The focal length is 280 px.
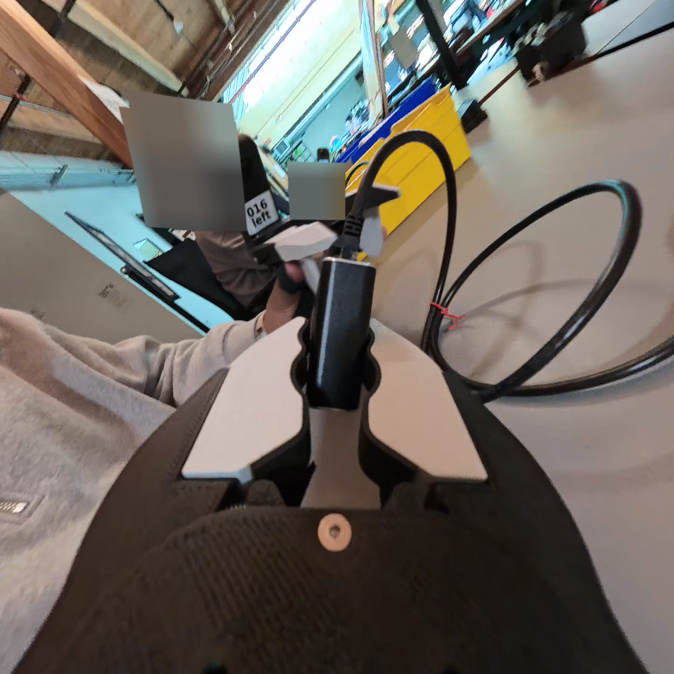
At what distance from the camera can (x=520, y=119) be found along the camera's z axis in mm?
417

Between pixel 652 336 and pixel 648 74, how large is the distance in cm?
32.7

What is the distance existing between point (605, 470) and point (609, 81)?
435 mm

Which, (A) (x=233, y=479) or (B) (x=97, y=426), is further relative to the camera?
(B) (x=97, y=426)

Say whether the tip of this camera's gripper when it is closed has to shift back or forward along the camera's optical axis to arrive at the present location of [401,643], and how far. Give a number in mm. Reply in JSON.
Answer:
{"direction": "back", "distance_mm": 106}

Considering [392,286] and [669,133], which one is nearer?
[669,133]

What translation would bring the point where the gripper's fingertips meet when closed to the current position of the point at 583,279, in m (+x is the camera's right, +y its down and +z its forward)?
(0.154, -0.029, 0.031)

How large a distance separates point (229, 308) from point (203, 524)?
129.0 centimetres

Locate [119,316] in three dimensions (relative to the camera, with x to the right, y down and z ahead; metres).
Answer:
(-2.939, -0.278, 3.828)

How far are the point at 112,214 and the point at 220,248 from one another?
441.6 cm

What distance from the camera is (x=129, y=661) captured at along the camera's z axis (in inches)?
1.46

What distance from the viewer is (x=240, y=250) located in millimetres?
1087

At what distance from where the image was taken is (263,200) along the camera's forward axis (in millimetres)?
284

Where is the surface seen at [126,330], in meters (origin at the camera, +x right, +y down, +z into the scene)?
(-2.906, -0.090, 3.911)

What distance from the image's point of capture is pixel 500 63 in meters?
3.725

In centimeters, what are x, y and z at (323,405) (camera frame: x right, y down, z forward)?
(-0.5, 2.7, 10.9)

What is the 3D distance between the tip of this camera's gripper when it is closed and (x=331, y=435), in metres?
0.133

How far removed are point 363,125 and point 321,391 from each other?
18.107 ft

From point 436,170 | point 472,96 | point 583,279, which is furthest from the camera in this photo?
point 472,96

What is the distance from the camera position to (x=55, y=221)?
11.020 ft

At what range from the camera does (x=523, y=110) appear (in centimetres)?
43.3

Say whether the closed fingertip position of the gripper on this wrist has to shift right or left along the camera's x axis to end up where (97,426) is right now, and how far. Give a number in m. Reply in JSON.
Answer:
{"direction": "left", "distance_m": 0.266}

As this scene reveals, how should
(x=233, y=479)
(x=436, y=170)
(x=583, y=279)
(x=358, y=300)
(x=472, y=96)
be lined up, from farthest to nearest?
1. (x=472, y=96)
2. (x=436, y=170)
3. (x=583, y=279)
4. (x=358, y=300)
5. (x=233, y=479)

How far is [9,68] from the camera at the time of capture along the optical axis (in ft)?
8.768

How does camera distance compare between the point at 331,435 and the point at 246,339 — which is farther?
the point at 246,339

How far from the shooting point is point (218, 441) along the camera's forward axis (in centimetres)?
7.1

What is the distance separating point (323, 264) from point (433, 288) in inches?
8.10
